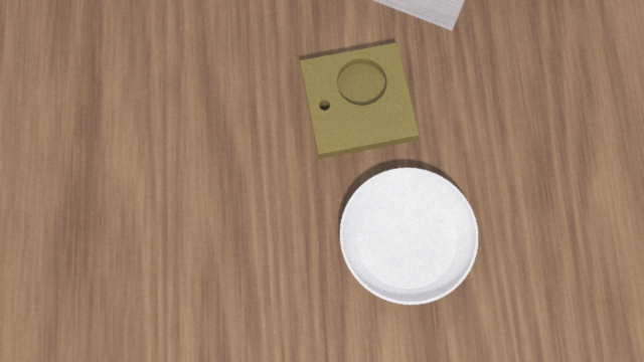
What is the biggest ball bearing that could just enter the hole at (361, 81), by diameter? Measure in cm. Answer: roughly 3.0 cm
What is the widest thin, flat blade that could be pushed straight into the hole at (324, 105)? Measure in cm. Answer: roughly 0.7 cm
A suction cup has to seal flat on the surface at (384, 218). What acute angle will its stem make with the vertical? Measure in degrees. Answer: roughly 0°
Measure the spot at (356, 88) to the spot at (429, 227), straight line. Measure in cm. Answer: roughly 9.4 cm
